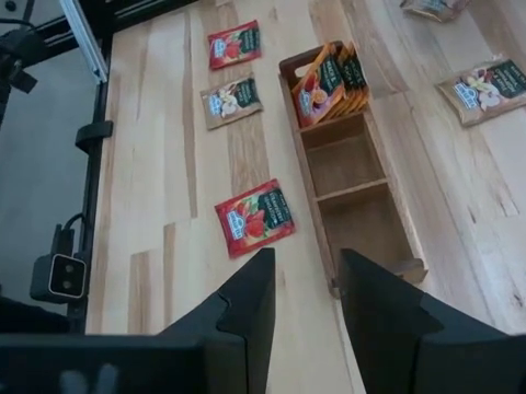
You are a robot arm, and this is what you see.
Is the wooden tray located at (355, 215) positioned less than 10 centimetres from the arm's fingertips?
Answer:
no
distance from camera to the red sachet located at (253, 213)? Round it. Say it as you would aloud.
Answer:
thirty-eight centimetres
Q: lateral offset of the red sachet located at (253, 213) from the end effector's fingertips. Round it. Say it as you would aloud.
Answer:
left three centimetres
